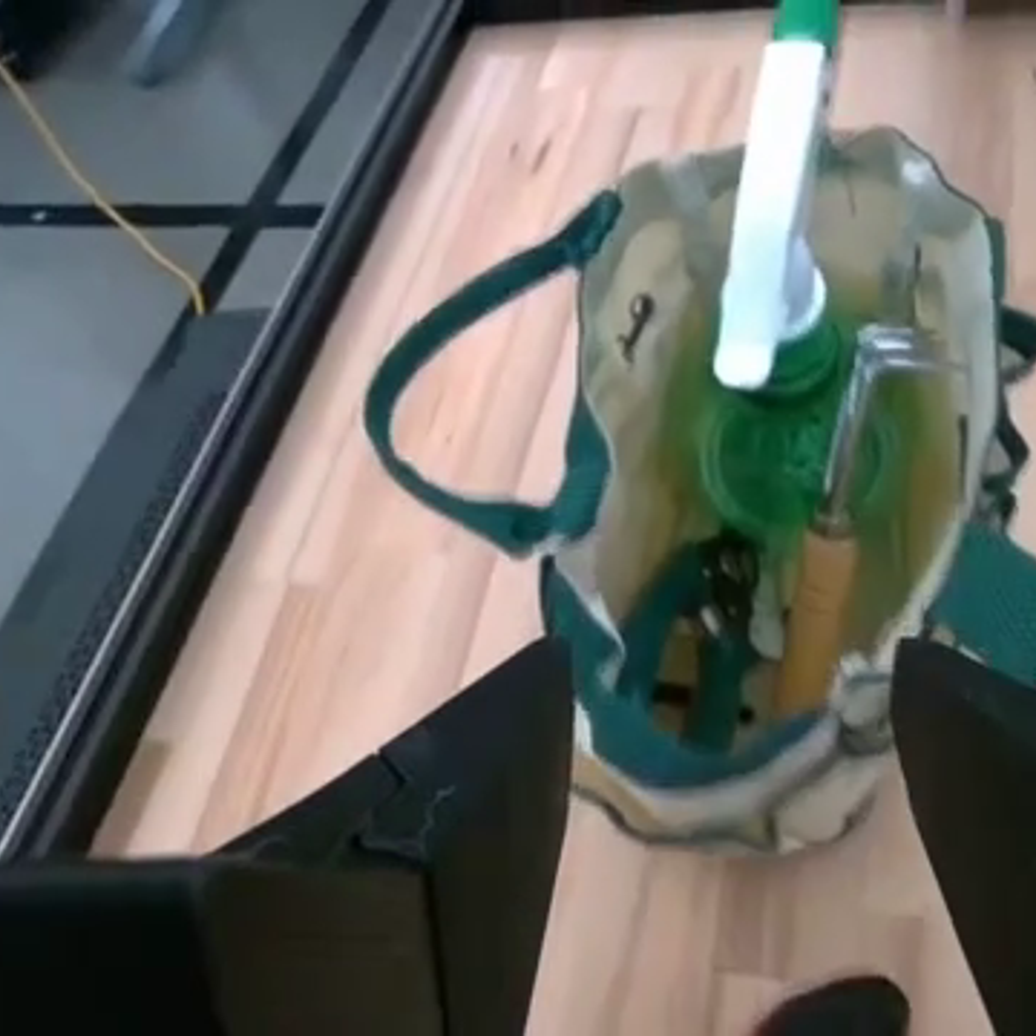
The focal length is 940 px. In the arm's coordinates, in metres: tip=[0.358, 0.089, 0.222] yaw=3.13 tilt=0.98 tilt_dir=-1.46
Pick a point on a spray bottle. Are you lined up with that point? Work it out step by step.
Spray bottle: at (766, 274)
Where the gripper would land if lowered straight down: (816, 976)
Offset right in the image: about 0.008 m (measured in the arm's xy plane; from this camera angle, the point appears left of the landing spot)
Offset up in the image: about 0.125 m
Image right, in the arm's axes = (cos(yaw), sin(yaw)) = (cos(3.13), sin(3.13)) = (-1.000, 0.012)
Image up, in the arm's axes = (-sin(yaw), cos(yaw)) = (-0.012, -1.000)
Move = offset right * image right + offset up * image up = 0.008 * (-1.000, 0.012) + 0.125 * (-0.012, -1.000) = (-0.009, -0.125) m
Target = tip + move = (0.358, 0.089) + (-0.009, -0.125) = (0.349, -0.036) m
Distance to move = sqrt((-0.009)^2 + (-0.125)^2) = 0.125 m
Lined up (within 0.02 m)? 0.125 >= 0.02, so no
